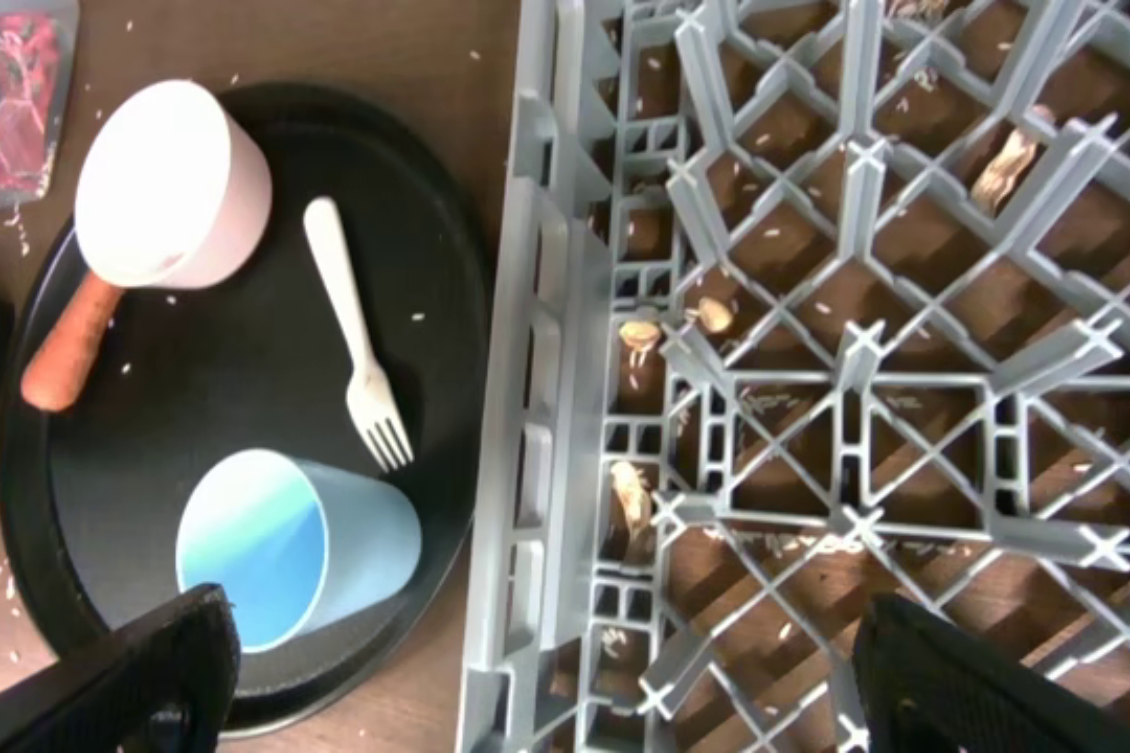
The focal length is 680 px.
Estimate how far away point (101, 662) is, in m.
0.07
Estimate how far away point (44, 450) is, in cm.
44.5
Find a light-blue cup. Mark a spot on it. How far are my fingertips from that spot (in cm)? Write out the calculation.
Where the fingertips would meet: at (534, 625), depth ≈ 9.5 cm
Light-blue cup: at (298, 530), depth ≈ 30.7 cm
Ahead = object depth - fingertip depth = 30.7 - 9.5 = 21.2 cm
Right of the fingertips ≈ -10.7 cm
Down from the fingertips ≈ 3.5 cm
Straight-line distance = sqrt(ahead^2 + right^2 + down^2) = sqrt(21.2^2 + (-10.7)^2 + 3.5^2) = 24.0 cm
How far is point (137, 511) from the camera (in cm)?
40.6
